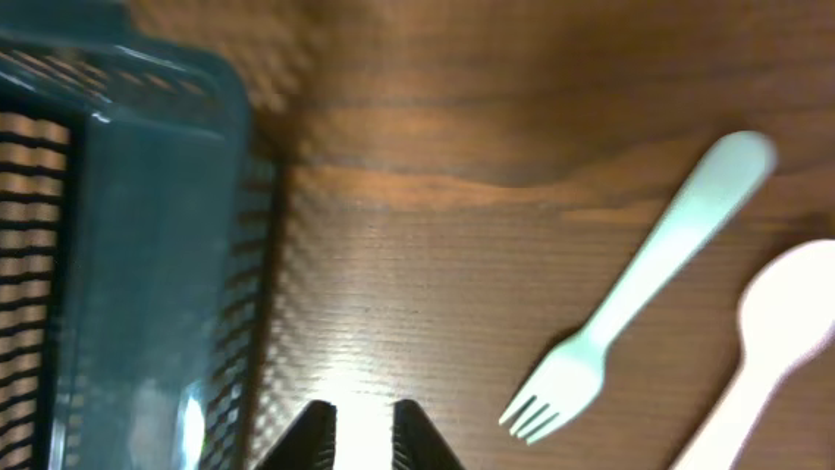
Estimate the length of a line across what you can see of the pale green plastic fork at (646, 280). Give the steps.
Real span ≈ 15.7 cm
Opposite edges: (522, 438), (761, 136)
Apparent span = √((761 - 522)² + (438 - 136)²) = 385 px
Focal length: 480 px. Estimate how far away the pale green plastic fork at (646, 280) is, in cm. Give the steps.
Depth = focal length · real span / apparent span = 480 · 15.7 / 385 = 19.6 cm
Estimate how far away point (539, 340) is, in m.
0.210
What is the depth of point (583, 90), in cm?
19.6
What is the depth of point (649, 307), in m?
0.202
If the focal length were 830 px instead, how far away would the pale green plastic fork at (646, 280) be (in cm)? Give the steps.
Depth = focal length · real span / apparent span = 830 · 15.7 / 385 = 33.8 cm
